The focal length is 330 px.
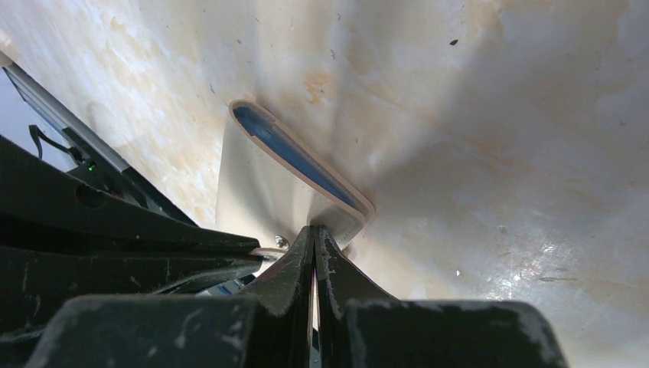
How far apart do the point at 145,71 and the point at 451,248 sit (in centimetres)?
20.3

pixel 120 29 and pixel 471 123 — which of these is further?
pixel 120 29

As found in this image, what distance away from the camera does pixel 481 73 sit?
0.08 m

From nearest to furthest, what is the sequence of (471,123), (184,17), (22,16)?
(471,123)
(184,17)
(22,16)

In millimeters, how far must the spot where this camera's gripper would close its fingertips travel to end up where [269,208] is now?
26

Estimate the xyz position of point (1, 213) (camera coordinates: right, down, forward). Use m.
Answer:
(-0.073, 0.006, 0.074)

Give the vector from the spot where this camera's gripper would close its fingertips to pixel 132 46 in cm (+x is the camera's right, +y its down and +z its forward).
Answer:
(-11.2, -10.5, 4.8)

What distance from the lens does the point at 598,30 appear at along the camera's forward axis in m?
0.06

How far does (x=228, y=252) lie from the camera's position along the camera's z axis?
0.14 m

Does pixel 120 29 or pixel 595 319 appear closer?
pixel 595 319

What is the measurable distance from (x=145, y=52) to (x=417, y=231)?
182 mm

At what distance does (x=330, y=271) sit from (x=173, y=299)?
6.2 cm

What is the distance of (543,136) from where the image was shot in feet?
0.26

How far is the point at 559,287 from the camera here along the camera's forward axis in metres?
0.10

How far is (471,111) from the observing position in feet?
0.29

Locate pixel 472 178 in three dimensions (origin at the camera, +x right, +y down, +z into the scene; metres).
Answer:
(0.044, -0.002, 0.099)

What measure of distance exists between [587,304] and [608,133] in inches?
2.20

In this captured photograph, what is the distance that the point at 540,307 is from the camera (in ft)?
0.36

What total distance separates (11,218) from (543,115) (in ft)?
0.42

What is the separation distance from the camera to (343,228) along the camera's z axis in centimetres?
13.7

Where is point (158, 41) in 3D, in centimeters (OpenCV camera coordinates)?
(-8.9, -7.7, 17.5)

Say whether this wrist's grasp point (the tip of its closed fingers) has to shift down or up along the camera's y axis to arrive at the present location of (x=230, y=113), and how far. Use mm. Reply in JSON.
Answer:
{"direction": "up", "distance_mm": 51}

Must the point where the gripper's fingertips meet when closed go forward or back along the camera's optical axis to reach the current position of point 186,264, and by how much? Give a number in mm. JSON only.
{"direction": "back", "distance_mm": 30}

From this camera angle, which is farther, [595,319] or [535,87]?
[595,319]

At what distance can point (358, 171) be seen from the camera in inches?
5.11

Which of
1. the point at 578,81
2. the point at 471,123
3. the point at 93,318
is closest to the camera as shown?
the point at 93,318

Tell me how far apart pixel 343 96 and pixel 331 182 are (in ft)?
0.12
